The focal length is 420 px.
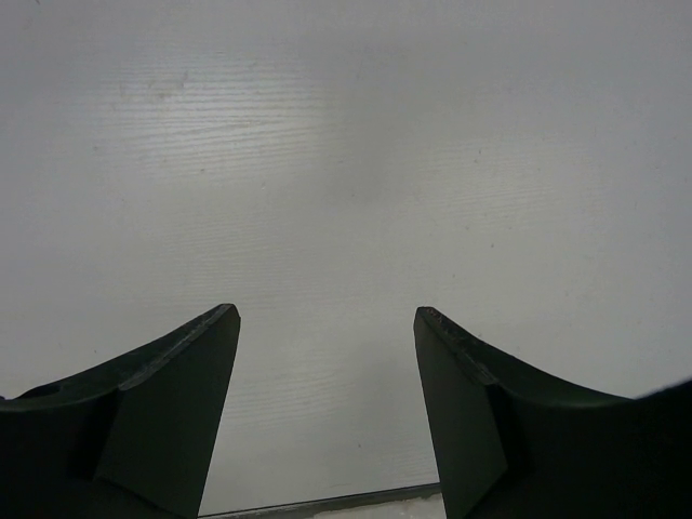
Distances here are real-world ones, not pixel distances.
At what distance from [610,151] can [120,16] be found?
1.268 ft

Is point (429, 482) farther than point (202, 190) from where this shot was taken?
Yes

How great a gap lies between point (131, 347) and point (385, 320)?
193 millimetres

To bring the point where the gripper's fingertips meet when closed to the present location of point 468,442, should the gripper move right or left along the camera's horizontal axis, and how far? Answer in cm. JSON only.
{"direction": "right", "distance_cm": 3.3}

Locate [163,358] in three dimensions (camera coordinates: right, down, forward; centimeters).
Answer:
(-4.0, 2.0, 9.4)

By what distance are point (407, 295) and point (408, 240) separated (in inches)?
1.69

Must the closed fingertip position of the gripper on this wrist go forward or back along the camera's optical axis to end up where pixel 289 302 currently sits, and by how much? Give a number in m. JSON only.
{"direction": "forward", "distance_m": 0.173}

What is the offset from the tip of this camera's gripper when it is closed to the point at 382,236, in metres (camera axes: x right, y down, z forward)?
(0.037, -0.040, 0.176)

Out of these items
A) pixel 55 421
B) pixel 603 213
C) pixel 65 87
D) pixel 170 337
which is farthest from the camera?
pixel 603 213

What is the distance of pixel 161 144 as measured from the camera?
304 millimetres

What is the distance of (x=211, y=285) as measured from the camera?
0.315 meters

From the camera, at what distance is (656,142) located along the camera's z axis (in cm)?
34.3

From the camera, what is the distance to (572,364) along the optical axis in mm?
350

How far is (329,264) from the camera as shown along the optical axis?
32.3 centimetres

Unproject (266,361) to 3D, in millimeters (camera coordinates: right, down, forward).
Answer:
(-58, 73, 324)

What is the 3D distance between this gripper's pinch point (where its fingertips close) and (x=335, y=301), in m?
0.177

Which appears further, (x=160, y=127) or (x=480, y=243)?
(x=480, y=243)

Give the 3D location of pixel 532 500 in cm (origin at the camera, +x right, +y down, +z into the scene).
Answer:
(3.0, 3.7, 6.6)

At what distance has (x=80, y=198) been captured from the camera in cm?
30.1

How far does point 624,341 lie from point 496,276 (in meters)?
0.129

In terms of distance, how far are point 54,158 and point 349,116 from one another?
21.4 centimetres

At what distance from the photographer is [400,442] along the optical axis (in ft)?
1.116

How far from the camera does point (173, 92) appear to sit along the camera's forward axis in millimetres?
302

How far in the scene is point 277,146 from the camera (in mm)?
313

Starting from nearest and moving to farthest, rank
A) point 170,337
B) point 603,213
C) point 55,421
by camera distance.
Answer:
point 55,421 → point 170,337 → point 603,213

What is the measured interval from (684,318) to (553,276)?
0.421ft

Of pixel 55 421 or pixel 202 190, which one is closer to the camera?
pixel 55 421
